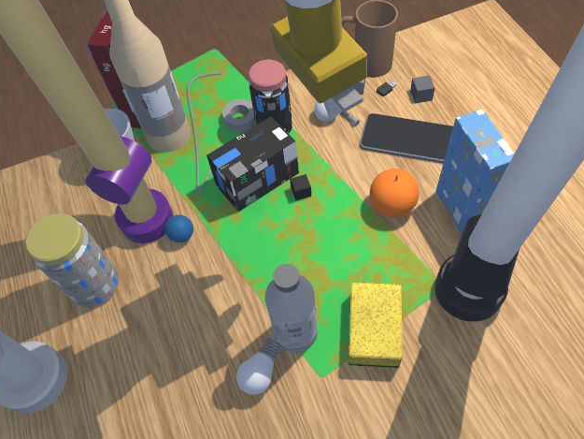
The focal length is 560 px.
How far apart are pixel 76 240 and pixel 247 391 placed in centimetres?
28.9

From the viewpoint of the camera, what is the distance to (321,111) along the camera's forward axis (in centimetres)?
94.2

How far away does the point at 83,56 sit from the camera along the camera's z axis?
7.075ft

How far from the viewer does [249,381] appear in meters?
0.70

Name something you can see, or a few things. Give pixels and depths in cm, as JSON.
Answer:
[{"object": "ball", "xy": [178, 228], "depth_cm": 82.9}, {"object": "phone", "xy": [405, 138], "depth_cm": 93.1}, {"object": "mug", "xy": [376, 36], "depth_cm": 94.2}, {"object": "jar", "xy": [72, 259], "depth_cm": 71.0}]

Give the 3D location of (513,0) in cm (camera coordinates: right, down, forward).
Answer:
(85.6, -84.4, 216.6)

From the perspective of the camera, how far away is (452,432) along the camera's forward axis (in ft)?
2.25

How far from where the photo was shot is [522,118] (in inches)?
37.28

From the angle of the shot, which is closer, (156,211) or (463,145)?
(463,145)

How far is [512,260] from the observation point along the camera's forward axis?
670 mm

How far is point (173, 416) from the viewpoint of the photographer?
2.369ft

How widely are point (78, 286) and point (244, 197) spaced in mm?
272

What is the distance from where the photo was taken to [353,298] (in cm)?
75.0

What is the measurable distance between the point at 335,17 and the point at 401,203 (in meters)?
0.37

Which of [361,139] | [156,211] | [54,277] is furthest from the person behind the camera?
[361,139]

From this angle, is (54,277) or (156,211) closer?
(54,277)

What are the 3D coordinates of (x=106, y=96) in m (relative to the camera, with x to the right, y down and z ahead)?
(-0.669, -0.440, 2.036)

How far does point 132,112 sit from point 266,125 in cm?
25.1
